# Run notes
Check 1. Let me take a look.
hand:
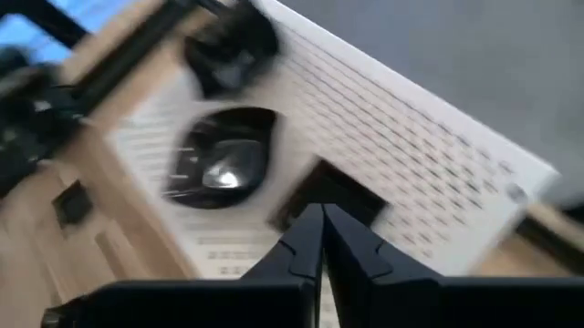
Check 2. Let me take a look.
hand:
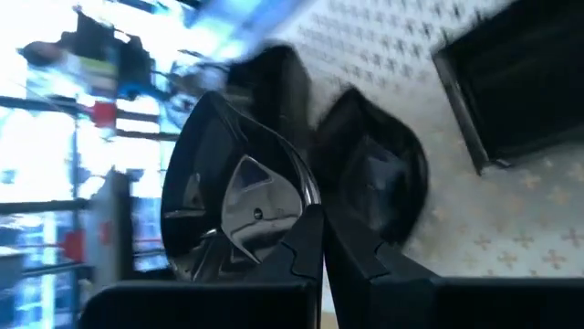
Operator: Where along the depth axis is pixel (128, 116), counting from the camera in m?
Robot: 2.426 meters
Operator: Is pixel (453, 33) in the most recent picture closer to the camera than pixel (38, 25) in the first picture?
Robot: yep
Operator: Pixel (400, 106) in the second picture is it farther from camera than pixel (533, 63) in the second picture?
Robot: yep
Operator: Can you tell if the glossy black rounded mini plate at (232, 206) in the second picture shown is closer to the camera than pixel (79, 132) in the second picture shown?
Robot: yep
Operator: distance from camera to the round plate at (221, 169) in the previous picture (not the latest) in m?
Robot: 0.233 meters
